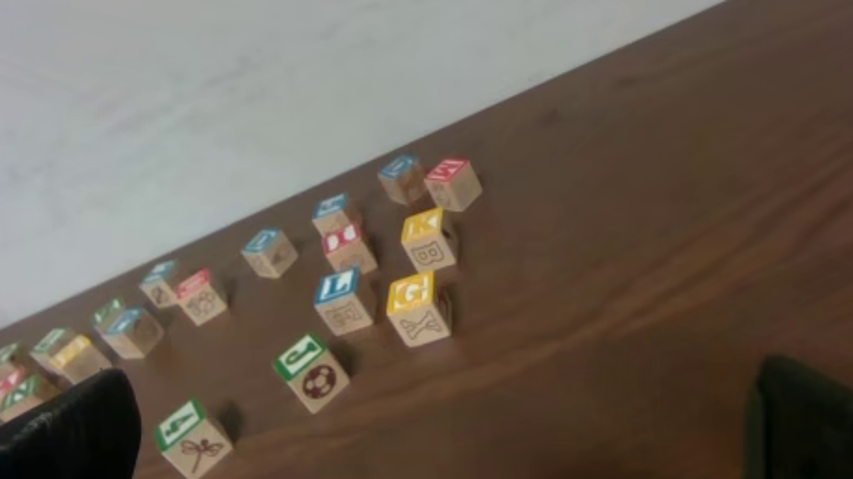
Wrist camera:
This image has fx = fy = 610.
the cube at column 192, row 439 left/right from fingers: left: 5.6 in
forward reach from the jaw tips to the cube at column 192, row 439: 7.4 in
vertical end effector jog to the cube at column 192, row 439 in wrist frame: down: 7.9 in
